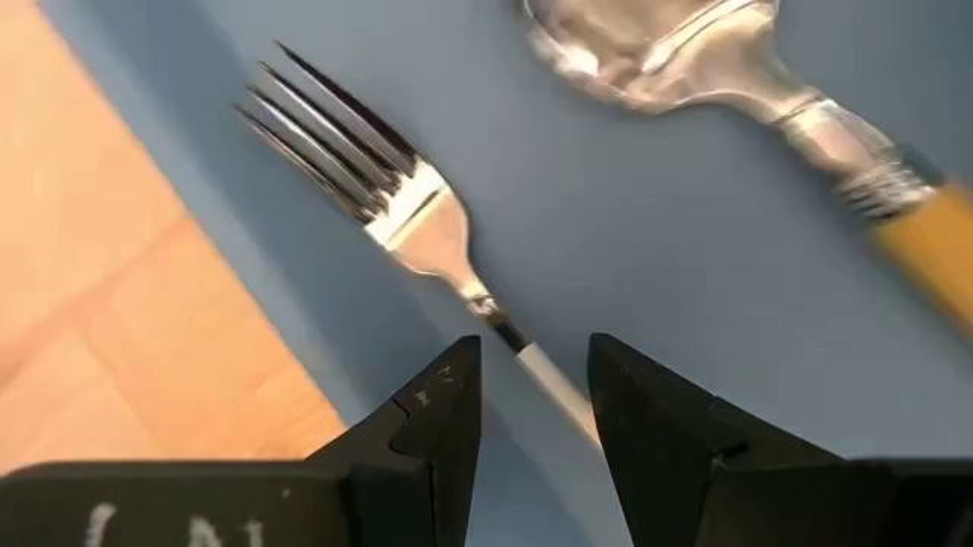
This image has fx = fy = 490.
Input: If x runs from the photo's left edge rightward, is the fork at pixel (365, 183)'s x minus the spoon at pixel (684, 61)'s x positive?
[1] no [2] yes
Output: 1
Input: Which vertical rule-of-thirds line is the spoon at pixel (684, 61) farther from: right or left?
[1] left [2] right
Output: 1
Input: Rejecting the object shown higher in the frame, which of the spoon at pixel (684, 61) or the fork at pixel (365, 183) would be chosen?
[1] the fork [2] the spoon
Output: 1
